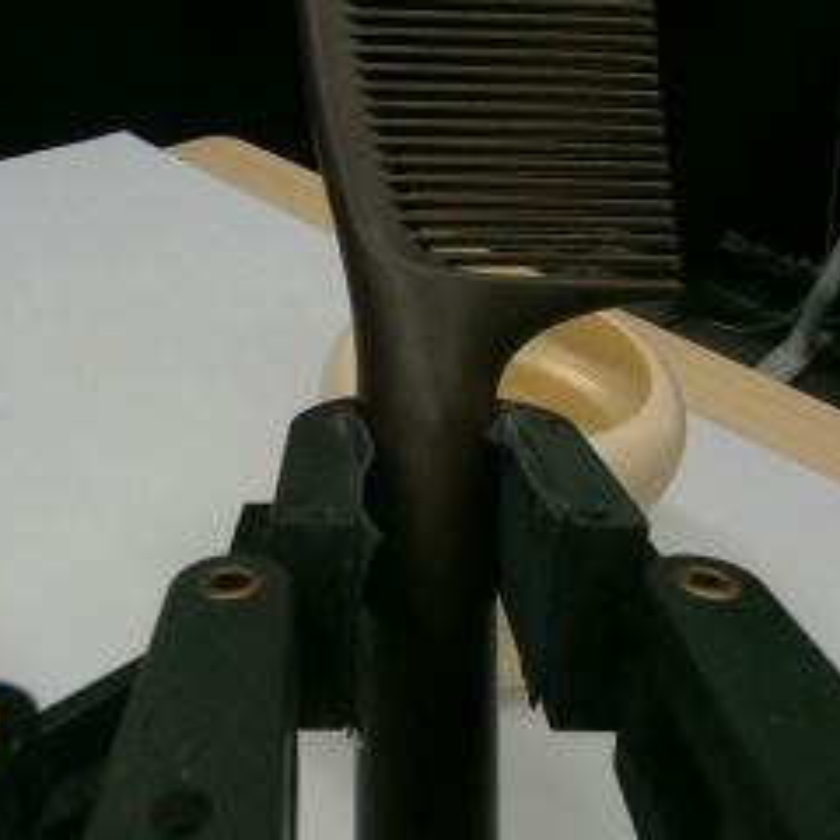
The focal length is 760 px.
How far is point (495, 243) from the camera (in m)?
0.09
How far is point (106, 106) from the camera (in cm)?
136.1
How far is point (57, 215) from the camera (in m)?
0.47
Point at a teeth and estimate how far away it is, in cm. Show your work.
Position in the image: (505, 82)
Edge pixels: (376, 138), (663, 138)
Size in pixels = 663 − 376 = 287 px
True size ≈ 3.4 cm
Distance = focal length × true size / size in pixels = 760 × 3.4 / 287 = 9.0 cm
